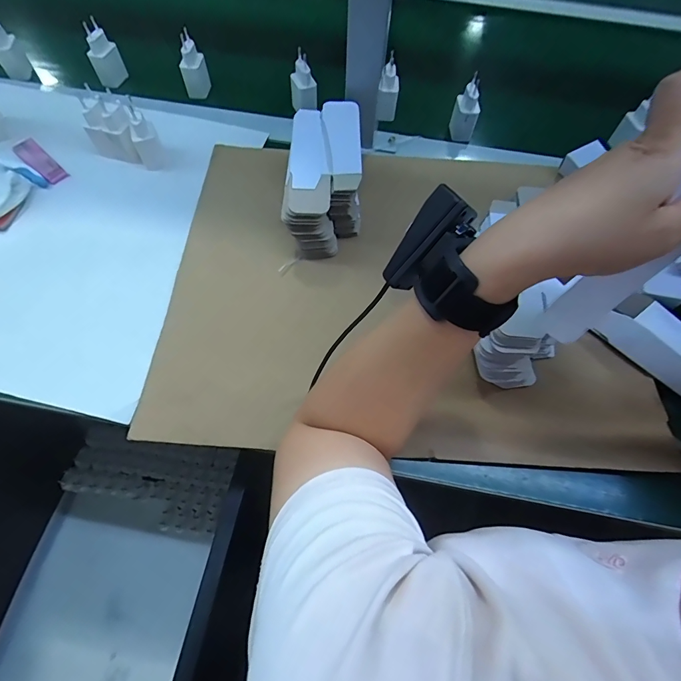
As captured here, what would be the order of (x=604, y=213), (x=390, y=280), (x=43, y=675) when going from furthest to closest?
(x=43, y=675) > (x=390, y=280) > (x=604, y=213)

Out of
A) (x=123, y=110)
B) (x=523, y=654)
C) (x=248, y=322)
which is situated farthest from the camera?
(x=123, y=110)

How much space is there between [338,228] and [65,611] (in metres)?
0.76

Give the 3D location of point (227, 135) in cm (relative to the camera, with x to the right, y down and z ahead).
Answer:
(-15.3, -27.7, 54.7)

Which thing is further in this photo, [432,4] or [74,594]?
[432,4]

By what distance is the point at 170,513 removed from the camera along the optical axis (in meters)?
0.69

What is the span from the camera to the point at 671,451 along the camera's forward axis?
360 millimetres

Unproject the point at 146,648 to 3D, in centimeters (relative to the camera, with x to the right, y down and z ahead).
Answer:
(-30.9, 49.1, 64.4)

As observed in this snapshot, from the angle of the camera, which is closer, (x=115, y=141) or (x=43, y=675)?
(x=115, y=141)

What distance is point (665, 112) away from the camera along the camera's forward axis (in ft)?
0.65

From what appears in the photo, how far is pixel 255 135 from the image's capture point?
1.816 feet

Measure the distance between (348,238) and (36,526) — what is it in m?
0.72

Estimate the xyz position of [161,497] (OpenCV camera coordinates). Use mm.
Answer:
(-311, 273, 701)

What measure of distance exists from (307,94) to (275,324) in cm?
35.5

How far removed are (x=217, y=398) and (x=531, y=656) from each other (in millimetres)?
314

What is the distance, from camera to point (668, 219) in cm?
19.7

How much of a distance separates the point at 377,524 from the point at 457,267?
0.455 feet

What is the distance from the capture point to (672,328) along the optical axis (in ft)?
1.29

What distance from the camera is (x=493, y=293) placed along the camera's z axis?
0.728ft

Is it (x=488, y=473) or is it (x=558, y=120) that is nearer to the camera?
(x=488, y=473)

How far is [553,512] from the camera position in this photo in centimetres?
34.8

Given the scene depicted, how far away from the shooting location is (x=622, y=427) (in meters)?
0.38

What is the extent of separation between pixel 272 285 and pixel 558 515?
13.55 inches
